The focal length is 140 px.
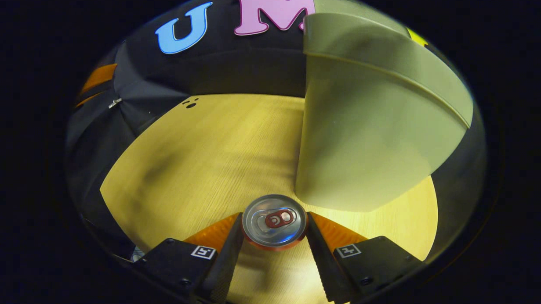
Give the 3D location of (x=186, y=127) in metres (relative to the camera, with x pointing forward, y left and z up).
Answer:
(0.449, 0.308, 0.106)

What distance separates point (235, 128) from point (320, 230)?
1.246ft

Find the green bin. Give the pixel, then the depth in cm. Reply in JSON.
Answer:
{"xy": [365, 143], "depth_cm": 9.8}

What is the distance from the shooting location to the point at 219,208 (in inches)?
9.18

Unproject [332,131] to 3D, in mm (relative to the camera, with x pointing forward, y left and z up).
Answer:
(105, -50, 19)

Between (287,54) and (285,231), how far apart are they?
1.697ft

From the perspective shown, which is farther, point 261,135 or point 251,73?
point 251,73

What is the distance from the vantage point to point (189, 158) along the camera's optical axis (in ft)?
1.095

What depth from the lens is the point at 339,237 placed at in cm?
8.0

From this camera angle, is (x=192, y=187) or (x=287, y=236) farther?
(x=192, y=187)

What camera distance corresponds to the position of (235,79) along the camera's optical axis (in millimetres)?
521

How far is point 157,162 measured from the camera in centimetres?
32.9

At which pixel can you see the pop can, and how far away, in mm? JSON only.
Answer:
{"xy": [274, 220], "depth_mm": 111}

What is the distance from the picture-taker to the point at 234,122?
436mm

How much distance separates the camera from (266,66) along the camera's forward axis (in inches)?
16.78

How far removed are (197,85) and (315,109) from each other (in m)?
0.730

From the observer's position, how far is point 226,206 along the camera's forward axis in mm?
235

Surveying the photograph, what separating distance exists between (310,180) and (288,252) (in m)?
0.135

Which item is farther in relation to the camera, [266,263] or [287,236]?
[266,263]
